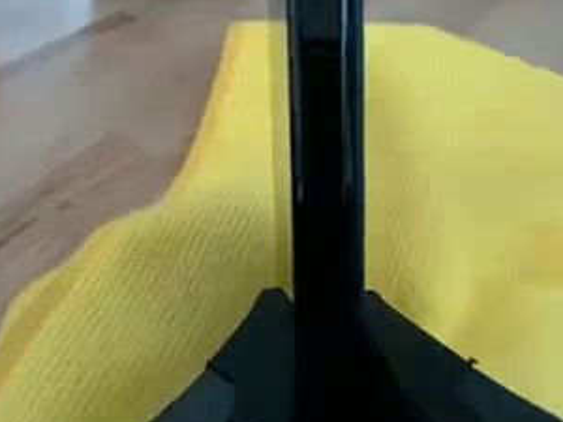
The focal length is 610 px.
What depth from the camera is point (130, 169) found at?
22.3 cm

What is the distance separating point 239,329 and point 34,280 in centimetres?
11.8

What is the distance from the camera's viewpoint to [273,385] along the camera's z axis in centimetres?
7.1

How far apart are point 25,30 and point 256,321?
24.8cm

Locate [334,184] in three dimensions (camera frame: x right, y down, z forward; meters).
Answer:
(0.007, -0.004, 0.085)

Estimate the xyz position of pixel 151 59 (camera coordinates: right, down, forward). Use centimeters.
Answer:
(-6.0, -6.9, 27.6)

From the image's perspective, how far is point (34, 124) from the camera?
9.32 inches

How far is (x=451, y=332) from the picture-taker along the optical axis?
0.157 metres

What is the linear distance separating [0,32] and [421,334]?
10.50 inches

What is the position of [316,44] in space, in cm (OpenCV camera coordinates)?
(0.5, -2.3, 8.3)

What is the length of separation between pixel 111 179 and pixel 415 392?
0.171m

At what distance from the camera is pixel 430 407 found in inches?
2.60

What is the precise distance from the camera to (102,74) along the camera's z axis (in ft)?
0.868

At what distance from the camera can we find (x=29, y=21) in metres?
0.290

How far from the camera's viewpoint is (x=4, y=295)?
0.181 metres

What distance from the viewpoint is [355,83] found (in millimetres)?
84

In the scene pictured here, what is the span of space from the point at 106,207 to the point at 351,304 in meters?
0.143
